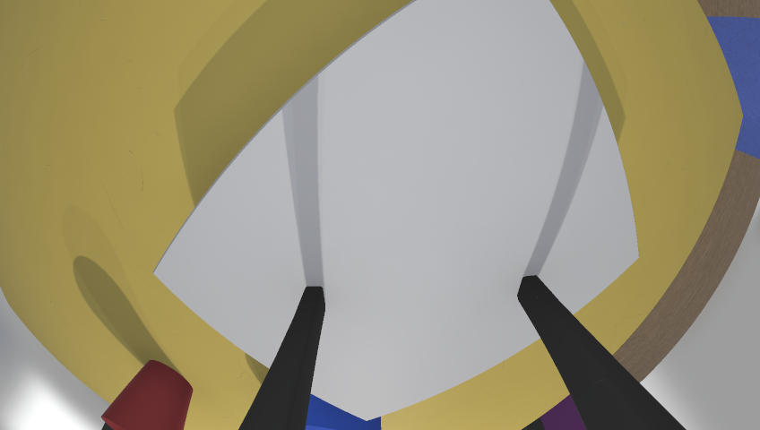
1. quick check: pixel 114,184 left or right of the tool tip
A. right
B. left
B
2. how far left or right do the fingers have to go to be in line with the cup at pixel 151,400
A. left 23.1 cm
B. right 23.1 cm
A
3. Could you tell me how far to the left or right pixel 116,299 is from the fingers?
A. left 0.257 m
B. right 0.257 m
A
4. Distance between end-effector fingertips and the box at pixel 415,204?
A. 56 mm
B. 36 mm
B
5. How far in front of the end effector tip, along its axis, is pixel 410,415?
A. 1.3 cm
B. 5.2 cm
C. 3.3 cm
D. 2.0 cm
B
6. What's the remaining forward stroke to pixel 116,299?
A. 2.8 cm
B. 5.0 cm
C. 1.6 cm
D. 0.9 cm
B
